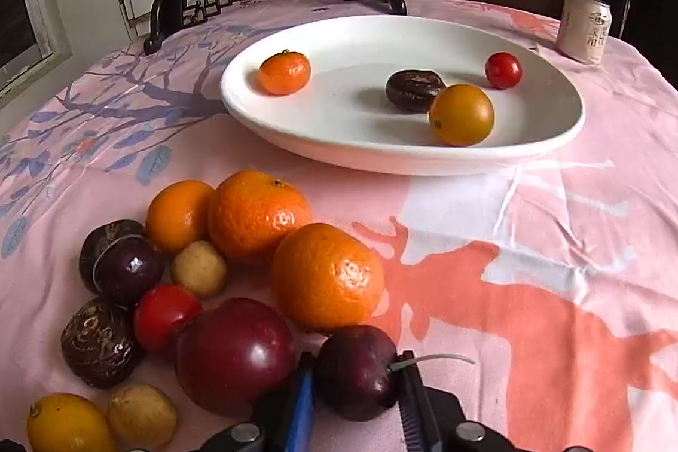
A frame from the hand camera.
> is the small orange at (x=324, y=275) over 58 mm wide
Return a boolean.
false
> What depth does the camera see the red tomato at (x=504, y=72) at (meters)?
Maybe 0.237 m.
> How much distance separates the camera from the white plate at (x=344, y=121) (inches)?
The depth is 8.7 in.
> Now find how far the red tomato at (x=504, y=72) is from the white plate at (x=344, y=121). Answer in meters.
approx 0.134 m
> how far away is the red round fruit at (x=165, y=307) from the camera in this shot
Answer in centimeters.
Depth: 12.0 cm.
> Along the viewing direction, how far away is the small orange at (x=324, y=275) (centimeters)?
It's about 11.5 cm away.
